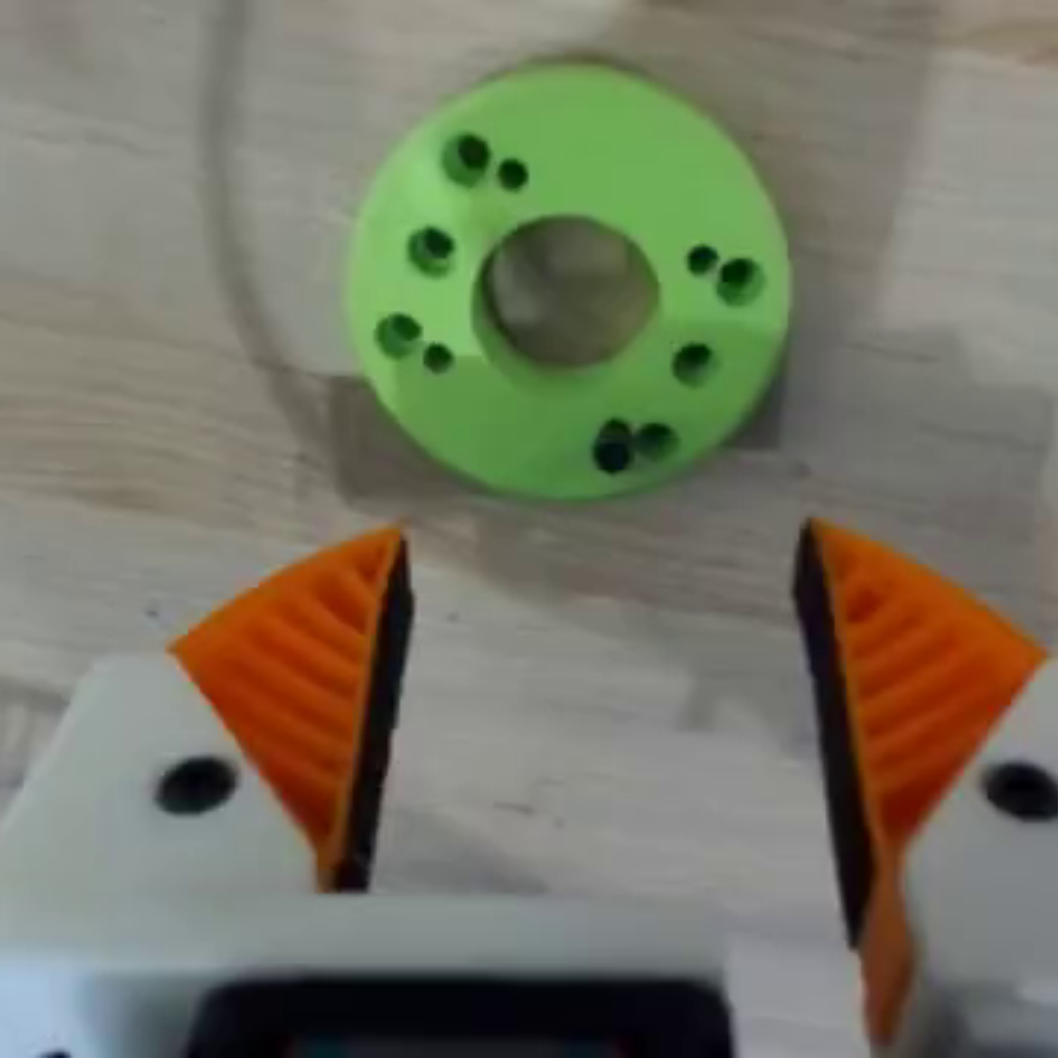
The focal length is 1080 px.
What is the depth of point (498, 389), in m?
0.222
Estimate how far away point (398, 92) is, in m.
0.216
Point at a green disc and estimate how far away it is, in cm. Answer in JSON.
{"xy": [568, 142], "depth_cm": 20.0}
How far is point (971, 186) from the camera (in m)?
0.220
